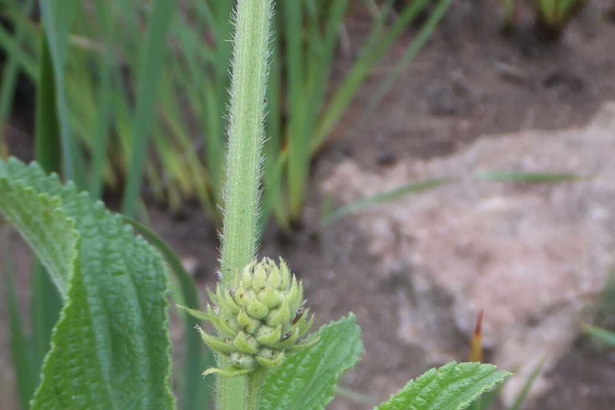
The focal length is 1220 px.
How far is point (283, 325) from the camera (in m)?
0.102
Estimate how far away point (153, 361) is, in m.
0.136
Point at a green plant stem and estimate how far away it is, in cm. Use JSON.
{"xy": [244, 186], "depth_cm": 11.2}
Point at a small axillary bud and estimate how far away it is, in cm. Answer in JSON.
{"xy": [256, 319], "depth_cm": 10.1}
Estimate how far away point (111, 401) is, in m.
0.135
